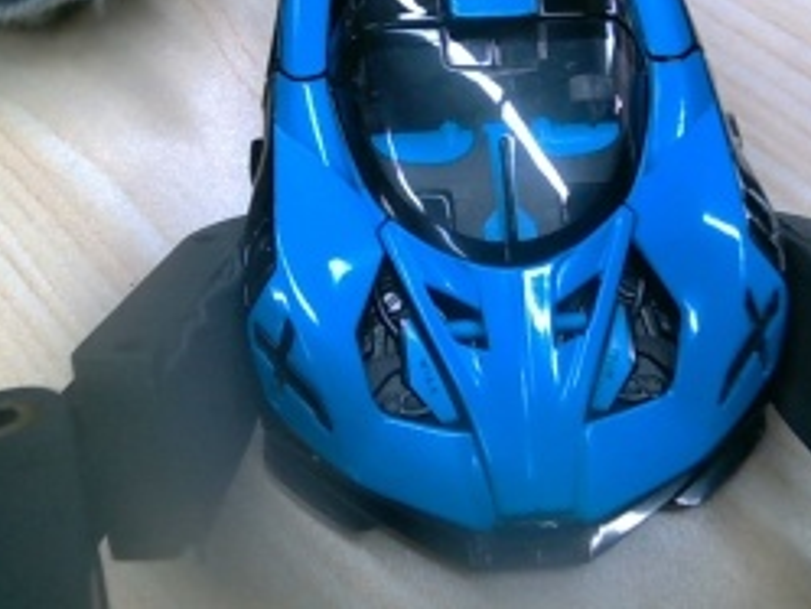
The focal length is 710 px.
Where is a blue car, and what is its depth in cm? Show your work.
Location: (516, 297)
Opposite edges: (255, 197), (763, 197)
Span in the image = 763 − 255 = 508 px
Actual span ≈ 5.8 cm
Distance = focal length × actual span / span in the image = 710 × 5.8 / 508 = 8.1 cm
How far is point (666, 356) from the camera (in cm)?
8.1
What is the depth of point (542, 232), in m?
0.084
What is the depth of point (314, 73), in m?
0.086
